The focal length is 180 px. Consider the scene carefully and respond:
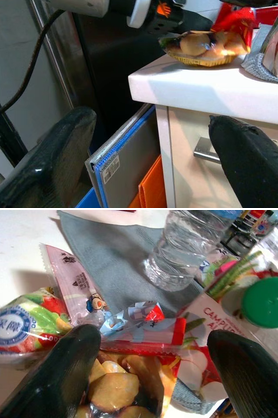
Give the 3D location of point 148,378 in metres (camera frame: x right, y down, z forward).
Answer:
(0.004, 0.039, 0.107)

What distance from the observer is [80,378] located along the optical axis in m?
0.077

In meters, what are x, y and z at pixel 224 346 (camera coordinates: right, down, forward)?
(0.040, 0.015, 0.083)

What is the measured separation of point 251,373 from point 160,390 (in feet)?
0.180

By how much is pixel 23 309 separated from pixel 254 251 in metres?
0.136

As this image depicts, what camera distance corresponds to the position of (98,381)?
0.096 metres

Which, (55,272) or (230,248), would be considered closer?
(55,272)

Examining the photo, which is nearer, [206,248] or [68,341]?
[68,341]

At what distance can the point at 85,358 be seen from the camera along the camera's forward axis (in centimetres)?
8.0

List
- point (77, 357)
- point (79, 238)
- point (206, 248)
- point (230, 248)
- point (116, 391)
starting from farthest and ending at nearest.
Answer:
1. point (230, 248)
2. point (79, 238)
3. point (206, 248)
4. point (116, 391)
5. point (77, 357)

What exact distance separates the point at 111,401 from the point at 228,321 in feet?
0.287

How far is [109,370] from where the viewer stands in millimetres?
100

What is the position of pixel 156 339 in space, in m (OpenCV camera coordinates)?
(0.010, 0.016, 0.110)

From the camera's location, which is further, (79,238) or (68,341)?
(79,238)

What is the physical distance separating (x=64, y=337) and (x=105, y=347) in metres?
0.037

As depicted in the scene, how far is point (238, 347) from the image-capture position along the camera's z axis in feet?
0.240

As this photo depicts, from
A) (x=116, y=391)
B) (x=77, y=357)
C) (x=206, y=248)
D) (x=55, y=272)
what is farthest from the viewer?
(x=206, y=248)

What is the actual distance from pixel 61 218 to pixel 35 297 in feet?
0.621

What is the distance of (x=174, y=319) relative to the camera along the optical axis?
0.122 m

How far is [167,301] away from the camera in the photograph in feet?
0.736

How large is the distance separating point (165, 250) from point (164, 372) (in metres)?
0.135

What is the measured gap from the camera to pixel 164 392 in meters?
0.105

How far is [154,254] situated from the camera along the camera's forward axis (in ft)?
0.683
